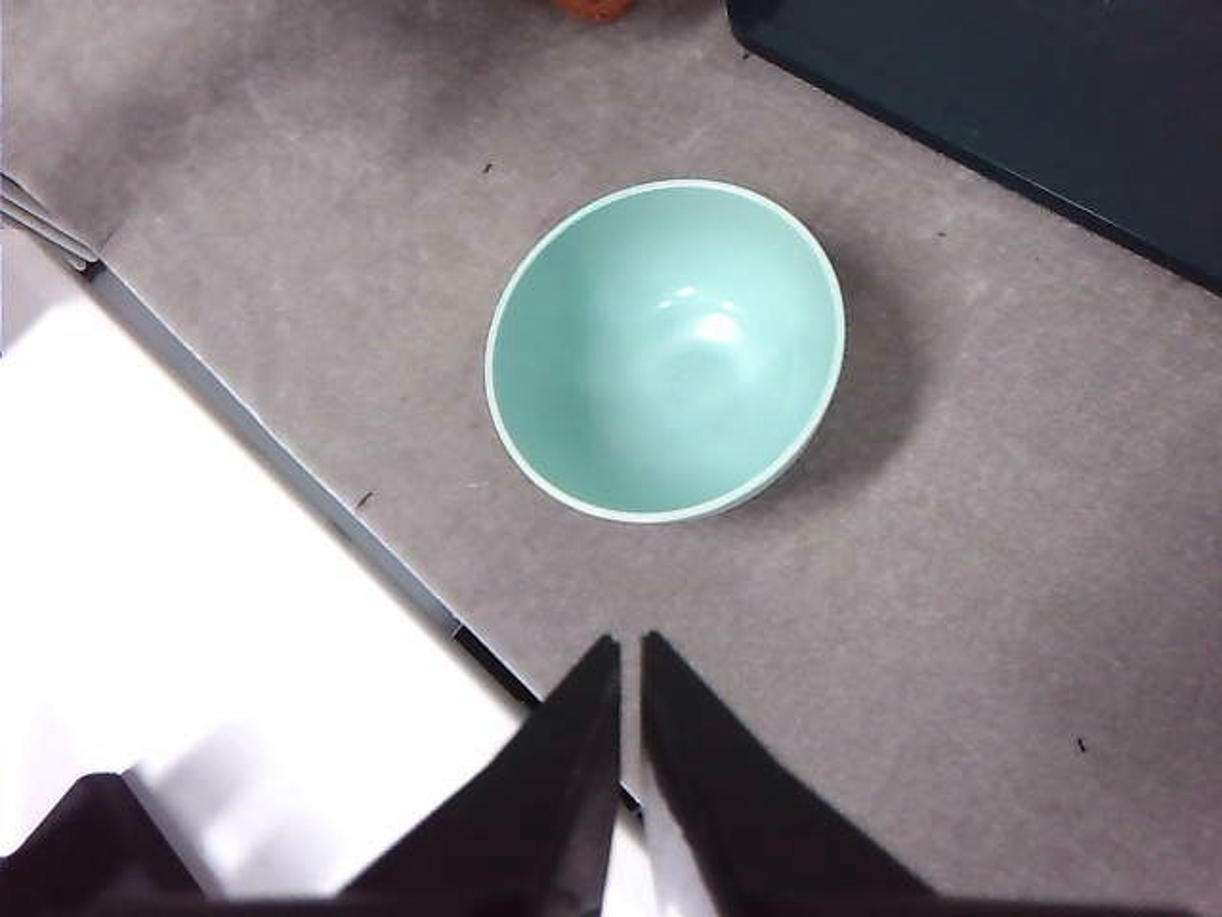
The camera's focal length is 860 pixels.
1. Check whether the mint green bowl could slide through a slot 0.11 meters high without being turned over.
yes
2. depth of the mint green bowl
The mint green bowl sits about 0.335 meters away.
